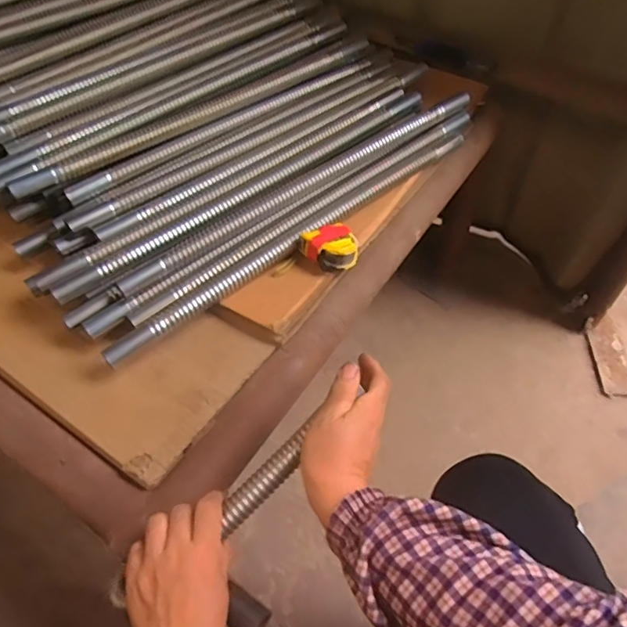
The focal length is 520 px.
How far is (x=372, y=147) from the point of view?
2.442 feet

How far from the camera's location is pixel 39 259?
675mm

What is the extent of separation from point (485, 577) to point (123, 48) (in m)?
0.816

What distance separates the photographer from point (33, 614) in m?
0.819

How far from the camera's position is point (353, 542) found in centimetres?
37.9

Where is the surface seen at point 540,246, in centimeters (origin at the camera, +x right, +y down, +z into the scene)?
(50.3, -14.7, 115.2)

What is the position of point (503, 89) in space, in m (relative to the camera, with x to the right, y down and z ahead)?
(0.354, -0.416, 0.976)

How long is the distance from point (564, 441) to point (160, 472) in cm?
72.1

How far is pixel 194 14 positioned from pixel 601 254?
2.786 feet

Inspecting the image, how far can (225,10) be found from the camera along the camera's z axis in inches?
32.88

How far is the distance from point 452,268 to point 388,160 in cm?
50.7

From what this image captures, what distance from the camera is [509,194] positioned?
3.746ft

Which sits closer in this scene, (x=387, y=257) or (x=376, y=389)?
(x=376, y=389)

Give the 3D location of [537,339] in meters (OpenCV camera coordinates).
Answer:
(0.465, 0.054, 1.076)

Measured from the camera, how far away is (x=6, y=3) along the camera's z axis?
2.471ft

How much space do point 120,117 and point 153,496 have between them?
509 mm

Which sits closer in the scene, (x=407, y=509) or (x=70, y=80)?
(x=407, y=509)

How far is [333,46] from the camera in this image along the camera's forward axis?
32.68 inches

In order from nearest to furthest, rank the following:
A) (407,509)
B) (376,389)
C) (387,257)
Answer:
1. (407,509)
2. (376,389)
3. (387,257)

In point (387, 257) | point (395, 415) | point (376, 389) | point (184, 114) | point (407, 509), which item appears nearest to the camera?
point (407, 509)

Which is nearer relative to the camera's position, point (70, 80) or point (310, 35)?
point (70, 80)

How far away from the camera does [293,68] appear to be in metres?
0.813
